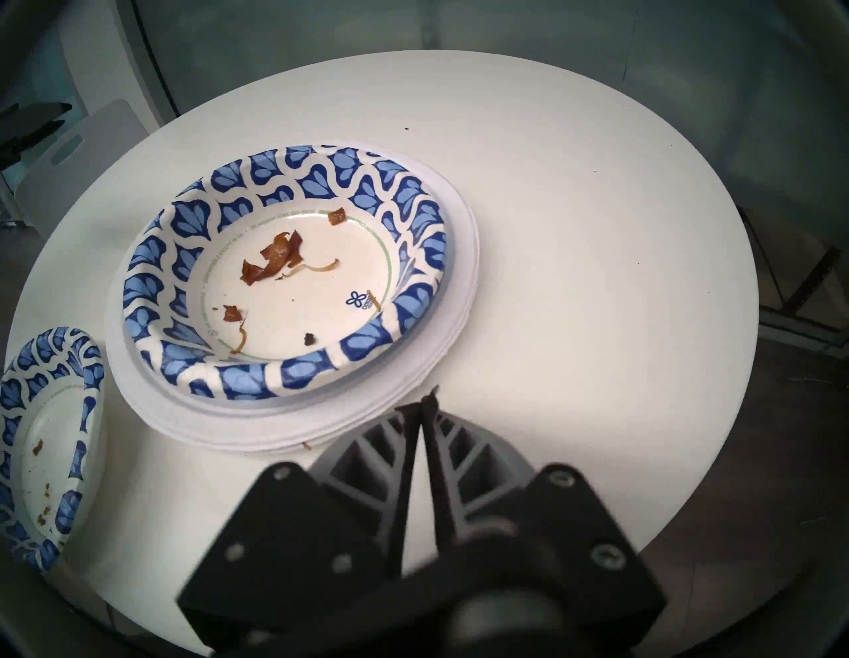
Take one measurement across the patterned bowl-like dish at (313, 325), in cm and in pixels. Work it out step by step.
Real size ≈ 17.5 cm
Edge pixels: (138, 349), (427, 191)
Size in the image = √((427 − 138)² + (349 − 191)²) = 329 px
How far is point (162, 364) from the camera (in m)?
0.125
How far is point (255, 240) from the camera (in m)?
0.232
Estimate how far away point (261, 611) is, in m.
0.040
